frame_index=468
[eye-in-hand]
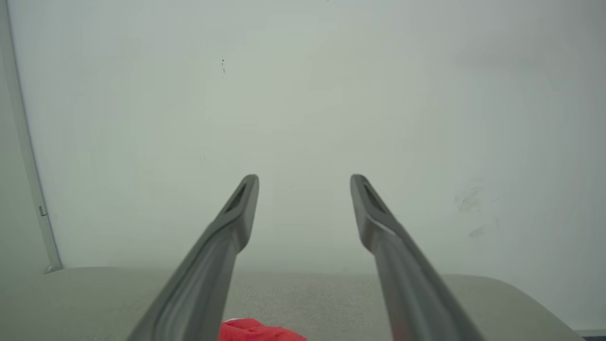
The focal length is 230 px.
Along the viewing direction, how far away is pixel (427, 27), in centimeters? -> ~48.9 centimetres
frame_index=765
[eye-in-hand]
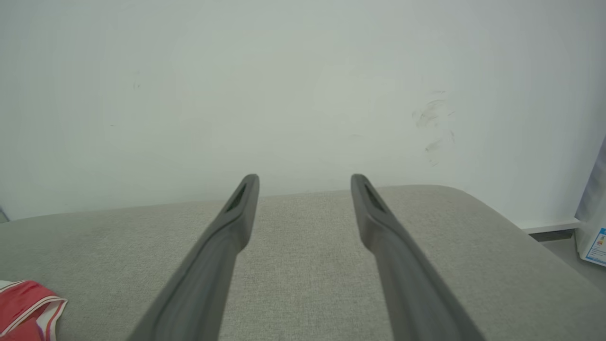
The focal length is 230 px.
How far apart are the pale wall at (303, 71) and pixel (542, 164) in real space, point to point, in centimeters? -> ~73.6 centimetres
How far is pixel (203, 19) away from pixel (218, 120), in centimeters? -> ~23.1 centimetres
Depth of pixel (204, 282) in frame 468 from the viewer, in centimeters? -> ~6.4 centimetres
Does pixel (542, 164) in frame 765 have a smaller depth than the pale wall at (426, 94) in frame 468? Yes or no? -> no
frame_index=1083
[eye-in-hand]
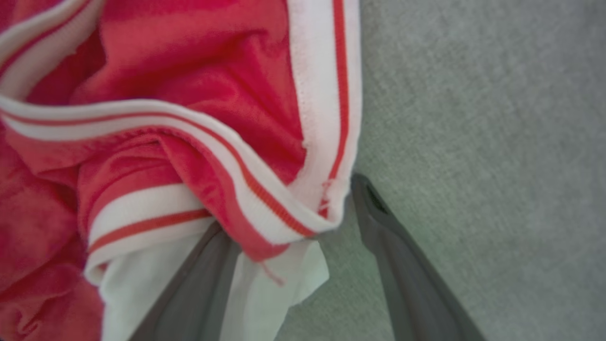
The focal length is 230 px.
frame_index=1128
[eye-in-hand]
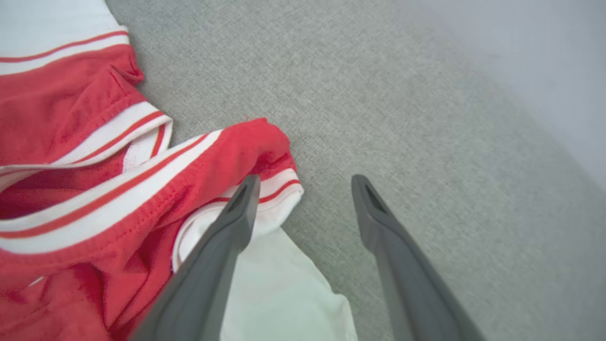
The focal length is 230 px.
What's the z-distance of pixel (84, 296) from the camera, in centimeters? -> ~9.7 centimetres
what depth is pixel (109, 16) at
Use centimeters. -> ~14.0 centimetres
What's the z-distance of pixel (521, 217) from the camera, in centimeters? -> ~16.7 centimetres
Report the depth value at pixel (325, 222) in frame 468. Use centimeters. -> ~62.1 centimetres
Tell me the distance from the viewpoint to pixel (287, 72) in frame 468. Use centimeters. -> ~53.1 centimetres
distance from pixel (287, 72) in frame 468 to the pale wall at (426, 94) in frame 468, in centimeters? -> ~32.9 centimetres
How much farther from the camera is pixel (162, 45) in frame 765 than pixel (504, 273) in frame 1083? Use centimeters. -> 43.5 centimetres
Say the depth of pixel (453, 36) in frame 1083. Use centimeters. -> ~7.2 centimetres
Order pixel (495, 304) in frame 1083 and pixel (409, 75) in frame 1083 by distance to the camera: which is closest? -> pixel (409, 75) in frame 1083
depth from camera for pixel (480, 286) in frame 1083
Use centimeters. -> ~10.0 centimetres
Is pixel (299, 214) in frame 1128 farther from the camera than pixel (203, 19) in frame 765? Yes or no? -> no
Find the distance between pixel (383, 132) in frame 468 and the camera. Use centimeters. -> ~55.2 centimetres
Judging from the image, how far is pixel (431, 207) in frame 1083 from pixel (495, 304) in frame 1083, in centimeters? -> ~6.5 centimetres
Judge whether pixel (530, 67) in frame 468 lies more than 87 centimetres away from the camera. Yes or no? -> no
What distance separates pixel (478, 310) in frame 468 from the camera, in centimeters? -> ~34.4 centimetres
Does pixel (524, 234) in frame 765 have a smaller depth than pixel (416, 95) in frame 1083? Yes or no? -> no
